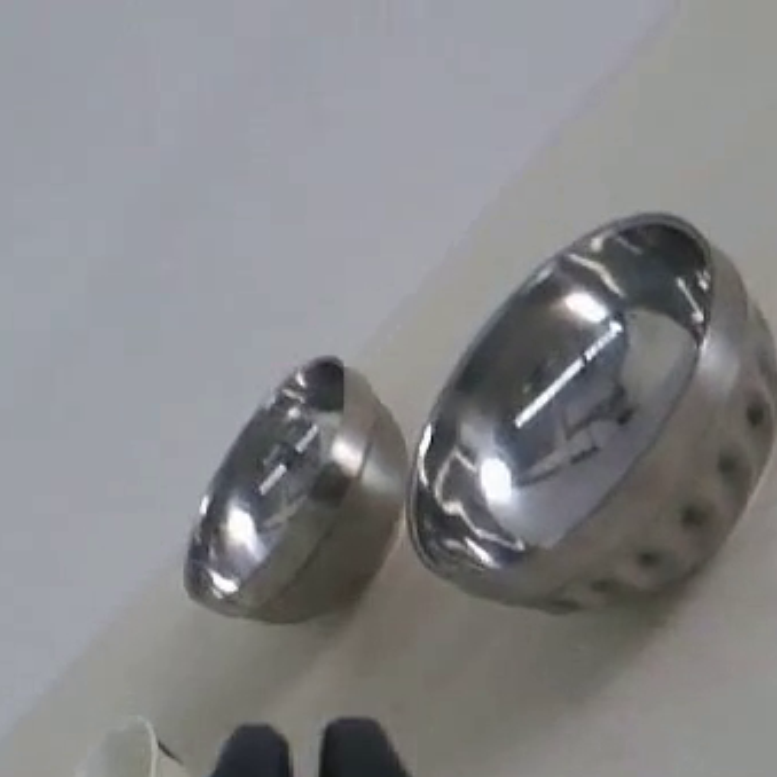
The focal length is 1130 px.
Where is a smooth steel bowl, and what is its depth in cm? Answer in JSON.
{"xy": [590, 459], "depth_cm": 42.3}
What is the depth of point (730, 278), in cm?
34.3
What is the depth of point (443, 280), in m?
0.657
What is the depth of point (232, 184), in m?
0.654
